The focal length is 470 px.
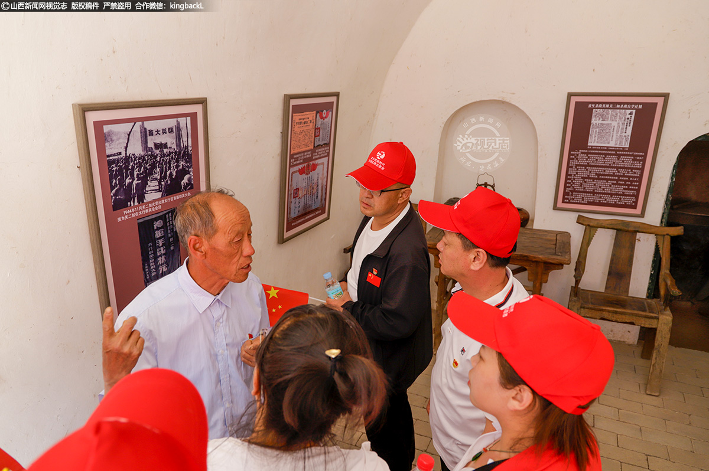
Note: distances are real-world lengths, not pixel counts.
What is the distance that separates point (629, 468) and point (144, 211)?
3689mm

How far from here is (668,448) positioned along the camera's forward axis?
362 cm

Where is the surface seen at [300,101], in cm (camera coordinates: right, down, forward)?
(-41, -101, 356)

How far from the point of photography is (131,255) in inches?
87.4

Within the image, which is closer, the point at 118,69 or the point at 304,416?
the point at 304,416

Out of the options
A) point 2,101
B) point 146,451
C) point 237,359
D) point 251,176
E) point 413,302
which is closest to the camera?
point 146,451

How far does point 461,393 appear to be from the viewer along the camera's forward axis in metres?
2.08

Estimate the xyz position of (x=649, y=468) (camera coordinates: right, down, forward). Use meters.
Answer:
(2.14, 1.69, 3.42)

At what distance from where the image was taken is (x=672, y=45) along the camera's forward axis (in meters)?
4.32

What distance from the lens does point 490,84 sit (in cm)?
494

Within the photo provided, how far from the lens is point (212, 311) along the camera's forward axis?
1.97 metres

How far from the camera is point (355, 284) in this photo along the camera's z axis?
290 centimetres

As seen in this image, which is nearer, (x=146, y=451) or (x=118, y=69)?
(x=146, y=451)

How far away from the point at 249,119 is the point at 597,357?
246cm

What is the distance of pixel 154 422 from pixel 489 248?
1.82m

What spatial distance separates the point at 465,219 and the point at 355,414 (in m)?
1.28

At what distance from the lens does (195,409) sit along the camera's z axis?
708mm

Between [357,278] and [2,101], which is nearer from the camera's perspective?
[2,101]

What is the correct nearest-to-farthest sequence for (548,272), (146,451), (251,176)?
1. (146,451)
2. (251,176)
3. (548,272)

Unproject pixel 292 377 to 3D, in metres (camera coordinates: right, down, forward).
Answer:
(-0.16, 0.35, 1.17)

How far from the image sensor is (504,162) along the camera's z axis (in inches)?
210

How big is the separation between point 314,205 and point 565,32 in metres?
2.97

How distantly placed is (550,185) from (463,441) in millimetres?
3601
